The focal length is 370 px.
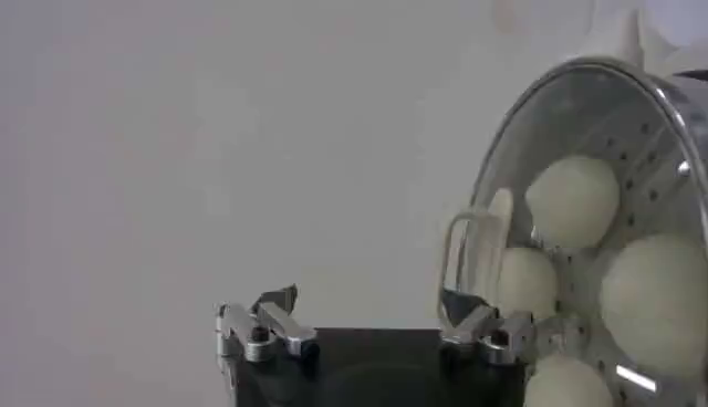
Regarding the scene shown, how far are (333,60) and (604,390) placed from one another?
0.532 metres

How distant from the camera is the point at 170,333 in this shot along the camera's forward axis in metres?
0.608

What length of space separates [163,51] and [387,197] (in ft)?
1.410

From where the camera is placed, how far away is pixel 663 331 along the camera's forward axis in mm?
177

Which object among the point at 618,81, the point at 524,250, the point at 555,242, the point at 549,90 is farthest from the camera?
the point at 524,250

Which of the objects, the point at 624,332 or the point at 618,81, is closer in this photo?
the point at 624,332

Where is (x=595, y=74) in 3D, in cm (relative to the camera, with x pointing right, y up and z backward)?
(16.1, 8.5, -23.9)

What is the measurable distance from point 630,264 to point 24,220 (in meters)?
0.788

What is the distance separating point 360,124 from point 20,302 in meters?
0.630

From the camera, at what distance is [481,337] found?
132 millimetres

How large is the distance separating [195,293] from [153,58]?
0.388 metres

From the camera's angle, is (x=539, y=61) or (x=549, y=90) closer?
(x=549, y=90)

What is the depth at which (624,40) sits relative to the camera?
413 millimetres

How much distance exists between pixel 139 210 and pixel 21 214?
7.46 inches

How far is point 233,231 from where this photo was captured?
59.9cm

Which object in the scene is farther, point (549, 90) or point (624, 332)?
point (549, 90)

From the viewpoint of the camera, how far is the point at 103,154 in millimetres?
587

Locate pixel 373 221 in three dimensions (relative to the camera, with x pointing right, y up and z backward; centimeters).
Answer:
(3.6, -2.9, -60.1)

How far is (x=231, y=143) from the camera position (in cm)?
59.0

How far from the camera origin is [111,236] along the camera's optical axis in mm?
595

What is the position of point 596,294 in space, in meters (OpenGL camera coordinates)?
(0.192, -0.071, -0.283)

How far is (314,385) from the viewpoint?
110mm

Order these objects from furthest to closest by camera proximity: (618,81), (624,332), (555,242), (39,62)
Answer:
(39,62) → (555,242) → (618,81) → (624,332)
